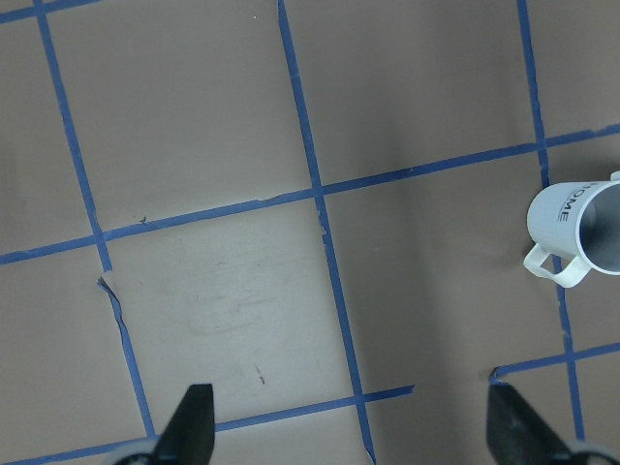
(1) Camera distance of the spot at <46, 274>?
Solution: 48.5 centimetres
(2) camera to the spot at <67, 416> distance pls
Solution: 50.6 centimetres
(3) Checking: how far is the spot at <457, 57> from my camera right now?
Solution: 46.0 centimetres
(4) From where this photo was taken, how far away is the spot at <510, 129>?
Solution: 47.0 centimetres
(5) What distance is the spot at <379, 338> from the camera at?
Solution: 49.7 centimetres
